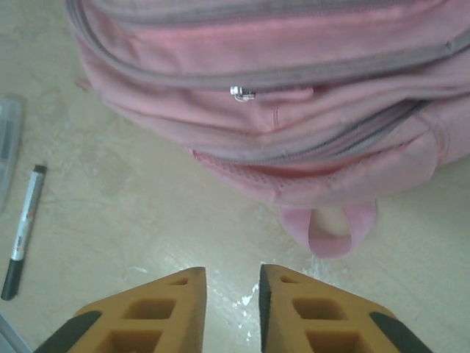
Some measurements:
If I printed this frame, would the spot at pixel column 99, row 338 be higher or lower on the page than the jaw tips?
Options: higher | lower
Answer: lower
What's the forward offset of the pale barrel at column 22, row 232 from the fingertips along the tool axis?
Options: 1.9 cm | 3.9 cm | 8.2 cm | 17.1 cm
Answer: 17.1 cm
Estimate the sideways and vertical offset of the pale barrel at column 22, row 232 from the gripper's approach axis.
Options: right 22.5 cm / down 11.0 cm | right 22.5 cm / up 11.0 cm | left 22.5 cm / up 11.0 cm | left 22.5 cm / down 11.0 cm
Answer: left 22.5 cm / down 11.0 cm
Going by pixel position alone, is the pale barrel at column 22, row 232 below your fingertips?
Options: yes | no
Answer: no
